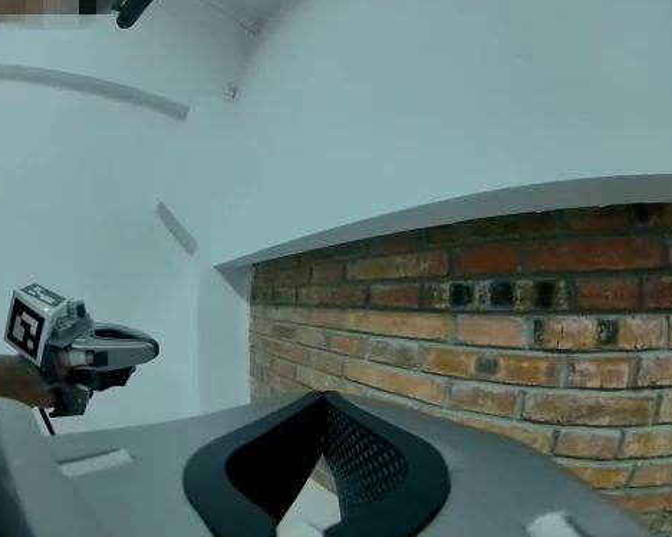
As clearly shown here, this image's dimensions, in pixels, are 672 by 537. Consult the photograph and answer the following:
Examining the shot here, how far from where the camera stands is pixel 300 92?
47.5 cm

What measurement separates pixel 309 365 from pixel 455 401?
1.240 feet

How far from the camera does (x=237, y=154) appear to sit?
69.7cm

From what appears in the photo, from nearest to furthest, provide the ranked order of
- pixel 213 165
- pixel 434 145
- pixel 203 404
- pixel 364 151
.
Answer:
pixel 434 145 → pixel 364 151 → pixel 203 404 → pixel 213 165

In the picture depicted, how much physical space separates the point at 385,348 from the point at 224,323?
0.618 meters

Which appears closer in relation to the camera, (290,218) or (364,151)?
(364,151)

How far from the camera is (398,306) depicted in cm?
41.9

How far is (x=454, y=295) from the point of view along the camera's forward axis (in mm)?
352

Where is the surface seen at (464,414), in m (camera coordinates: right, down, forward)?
(0.228, 0.248, 0.298)

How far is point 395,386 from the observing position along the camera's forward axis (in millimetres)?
391

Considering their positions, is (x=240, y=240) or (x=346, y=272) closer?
(x=346, y=272)

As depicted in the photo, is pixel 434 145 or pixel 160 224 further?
pixel 160 224

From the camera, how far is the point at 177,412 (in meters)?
0.615

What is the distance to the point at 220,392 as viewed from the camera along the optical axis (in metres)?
0.685

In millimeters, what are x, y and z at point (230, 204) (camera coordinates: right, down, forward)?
(-346, -217, 664)

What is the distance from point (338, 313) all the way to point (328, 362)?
0.427 ft

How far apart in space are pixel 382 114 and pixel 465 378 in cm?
45.1

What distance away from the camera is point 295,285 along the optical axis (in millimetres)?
643

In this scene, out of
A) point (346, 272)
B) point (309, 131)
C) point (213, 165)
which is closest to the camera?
point (309, 131)

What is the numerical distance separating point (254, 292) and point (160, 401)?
1.888 feet

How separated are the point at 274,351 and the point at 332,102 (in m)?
0.700

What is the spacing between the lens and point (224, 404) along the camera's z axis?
0.686m

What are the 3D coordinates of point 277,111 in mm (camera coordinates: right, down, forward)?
(-160, -453, 543)
